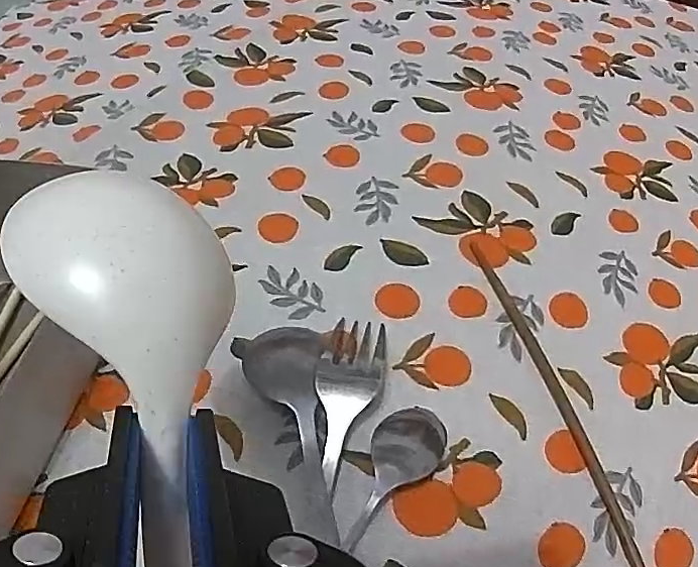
The photo places the white ladle at (117, 272) at a depth of 11.6 centimeters.
The estimated distance from the loose chopstick at (594, 462) to the tablecloth at (470, 50) is 32.8 centimeters.
Of the pair the loose chopstick at (594, 462) and the tablecloth at (470, 50), the one farther out is the tablecloth.
From the viewpoint of this photo, the metal fork at (354, 373) is 26.0 centimeters away.
The distance between the camera and the spot at pixel (98, 289) comes out to 11.4 centimeters.
